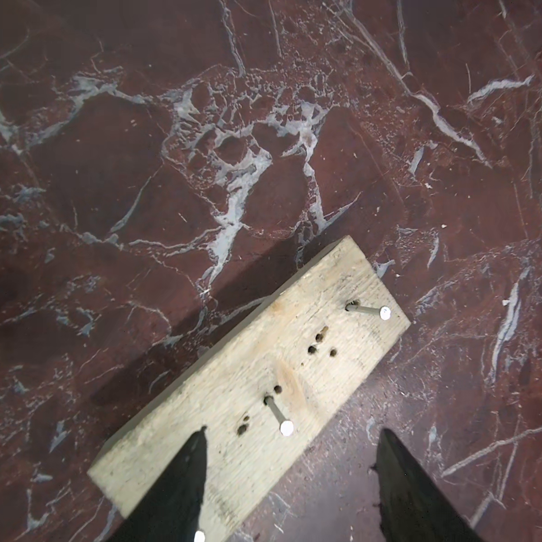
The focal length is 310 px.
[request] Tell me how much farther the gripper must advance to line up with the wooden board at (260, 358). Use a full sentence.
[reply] Depth-wise, along the approach, the wooden board at (260, 358) lies in front of the fingers by 0.083 m.
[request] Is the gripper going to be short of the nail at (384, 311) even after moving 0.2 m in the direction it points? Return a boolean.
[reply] False
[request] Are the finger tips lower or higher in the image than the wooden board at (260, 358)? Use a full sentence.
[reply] In the image, the finger tips appear lower than the wooden board at (260, 358).
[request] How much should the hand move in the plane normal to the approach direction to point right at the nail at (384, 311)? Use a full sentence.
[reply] The alignment correction needed for the nail at (384, 311) in the gripper's frame is 0.059 m to the right and 0.022 m down.
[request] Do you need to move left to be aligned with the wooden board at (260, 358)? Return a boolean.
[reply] True
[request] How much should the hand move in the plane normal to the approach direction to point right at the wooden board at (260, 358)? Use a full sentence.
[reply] In the tool frame, pointing the fingers straight at the wooden board at (260, 358) calls for a shift of 0.019 m to the left and 0.043 m down.
